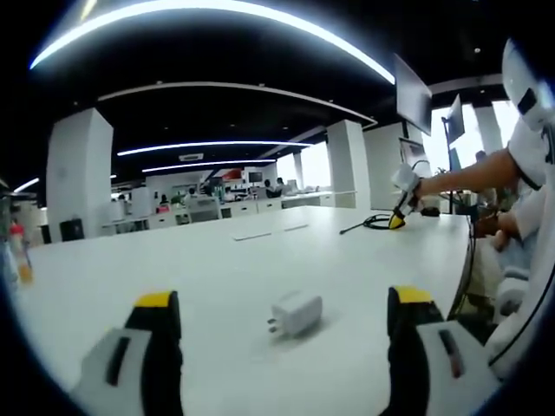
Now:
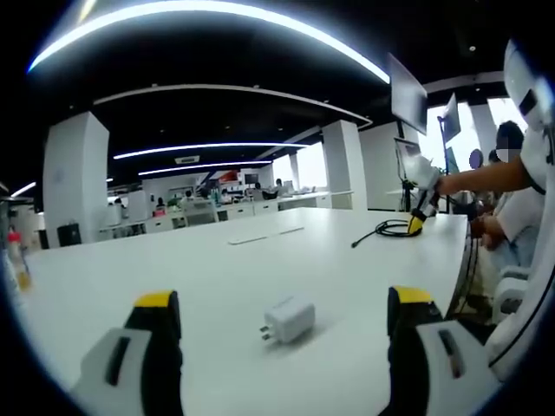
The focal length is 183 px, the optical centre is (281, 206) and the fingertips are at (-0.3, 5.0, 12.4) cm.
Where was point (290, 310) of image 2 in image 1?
[298, 302]
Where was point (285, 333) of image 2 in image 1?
[293, 325]
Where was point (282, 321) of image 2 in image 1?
[290, 312]
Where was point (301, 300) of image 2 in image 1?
[308, 293]
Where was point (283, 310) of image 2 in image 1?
[290, 302]
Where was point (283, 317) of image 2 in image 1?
[291, 309]
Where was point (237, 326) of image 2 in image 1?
[242, 319]
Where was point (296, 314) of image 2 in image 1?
[304, 305]
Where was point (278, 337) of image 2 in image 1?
[285, 329]
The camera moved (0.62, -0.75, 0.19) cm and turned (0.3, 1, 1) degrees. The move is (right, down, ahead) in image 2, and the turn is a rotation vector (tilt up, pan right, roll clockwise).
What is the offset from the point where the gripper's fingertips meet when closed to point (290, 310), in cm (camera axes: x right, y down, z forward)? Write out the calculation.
Same point in image 1: (298, 302)
Lens distortion: too large to triangulate
Depth by eye ≈ 16.4 cm
Right of the camera ≈ 1.0 cm
Down from the camera ≈ 10.5 cm
Offset = (right, down, depth) - fingertips = (1.0, 10.5, 16.4) - (-0.3, 5.0, 12.4) = (1.3, 5.5, 4.0) cm
Would the fingertips close on that exact spot? no
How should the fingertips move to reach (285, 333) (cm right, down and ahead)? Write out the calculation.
Same point in image 1: (293, 325)
Lens distortion: too large to triangulate
Depth by eye ≈ 15.0 cm
Right of the camera ≈ 0.5 cm
Down from the camera ≈ 12.5 cm
Offset = (right, down, depth) - fingertips = (0.5, 12.5, 15.0) - (-0.3, 5.0, 12.4) = (0.8, 7.5, 2.6) cm
Would the fingertips close on that exact spot? no
